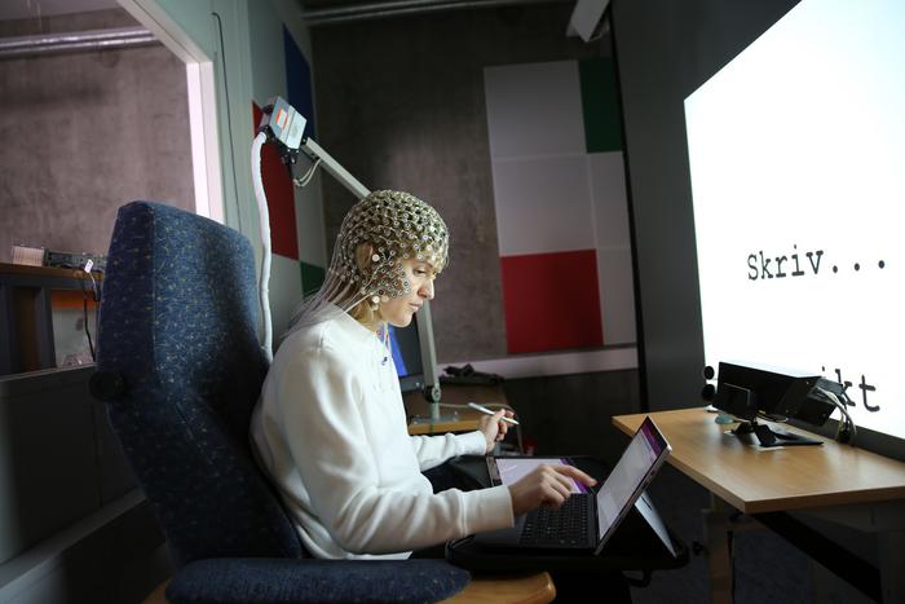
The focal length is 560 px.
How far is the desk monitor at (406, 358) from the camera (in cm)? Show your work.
Edges: (403, 327), (411, 390)
Actual size ≈ 29.4 cm
Apparent size = √((411 − 403)² + (390 − 327)²) = 64 px
Depth = focal length × actual size / apparent size = 560 × 29.4 / 64 = 257.2 cm
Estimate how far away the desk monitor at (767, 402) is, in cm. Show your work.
Edges: (709, 398), (810, 398)
Actual size ≈ 25.4 cm
Apparent size = 810 − 709 = 101 px
Depth = focal length × actual size / apparent size = 560 × 25.4 / 101 = 140.8 cm
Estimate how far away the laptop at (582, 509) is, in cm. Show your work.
Edges: (483, 545), (657, 425)
Actual size ≈ 38.8 cm
Apparent size = √((657 − 483)² + (545 − 425)²) = 211 px
Depth = focal length × actual size / apparent size = 560 × 38.8 / 211 = 103.0 cm
